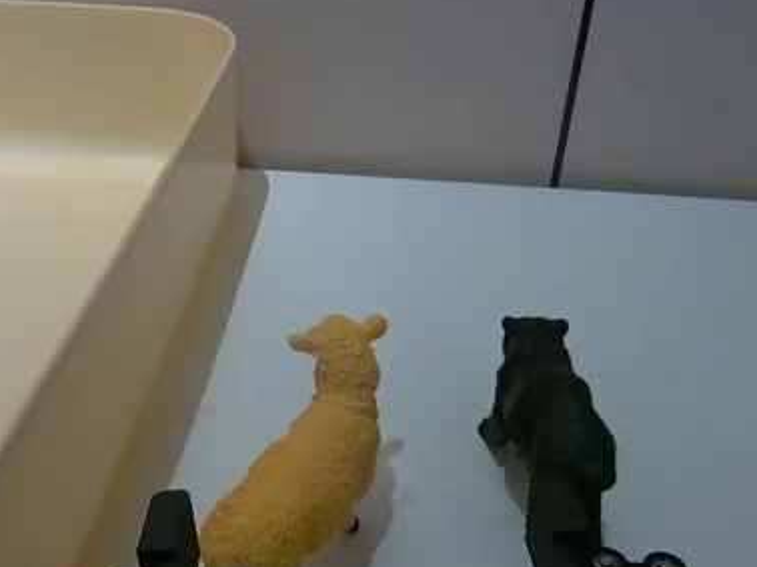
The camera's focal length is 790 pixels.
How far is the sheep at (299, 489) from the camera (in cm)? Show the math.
True size ≈ 3.1 cm
Opposite edges: (250, 466), (355, 515)
Size in the image = sqrt((355 - 250)^2 + (515 - 466)^2) = 116 px
Depth = focal length * true size / size in the image = 790 * 3.1 / 116 = 21.1 cm
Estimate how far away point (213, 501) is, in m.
0.260
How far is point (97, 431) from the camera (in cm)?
23.2
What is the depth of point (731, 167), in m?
0.399
